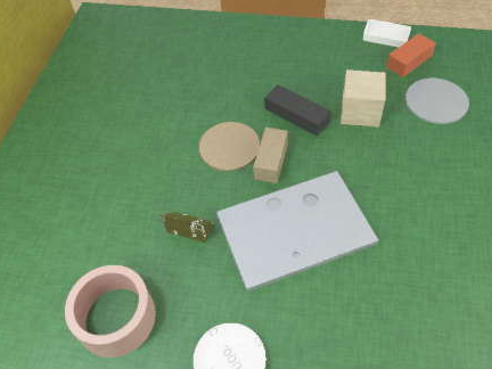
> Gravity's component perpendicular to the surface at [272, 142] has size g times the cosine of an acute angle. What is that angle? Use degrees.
0°.
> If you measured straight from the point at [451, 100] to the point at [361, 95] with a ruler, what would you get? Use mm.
164 mm.
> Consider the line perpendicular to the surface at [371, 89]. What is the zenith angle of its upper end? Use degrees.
0°.
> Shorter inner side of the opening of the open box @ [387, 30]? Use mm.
38 mm.
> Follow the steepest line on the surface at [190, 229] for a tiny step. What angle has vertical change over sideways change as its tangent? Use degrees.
90°.
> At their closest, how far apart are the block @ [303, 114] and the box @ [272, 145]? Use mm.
39 mm.
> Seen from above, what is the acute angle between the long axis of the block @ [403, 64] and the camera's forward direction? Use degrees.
53°.
